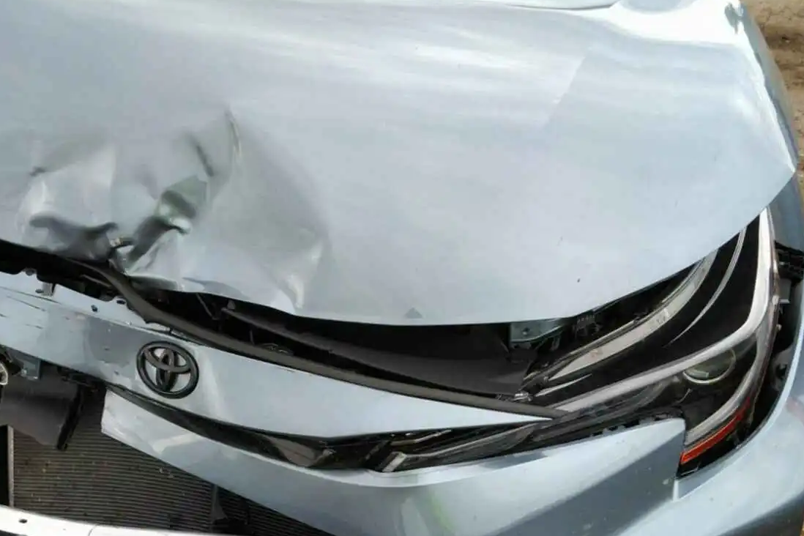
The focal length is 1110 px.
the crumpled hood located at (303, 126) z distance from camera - 5.5 feet
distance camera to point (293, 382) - 4.9 feet
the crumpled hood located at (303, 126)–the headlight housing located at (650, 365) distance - 2.0 feet
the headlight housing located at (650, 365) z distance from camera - 5.3 feet
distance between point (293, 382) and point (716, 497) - 2.0 feet
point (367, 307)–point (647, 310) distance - 1.5 feet
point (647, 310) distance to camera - 5.4 feet
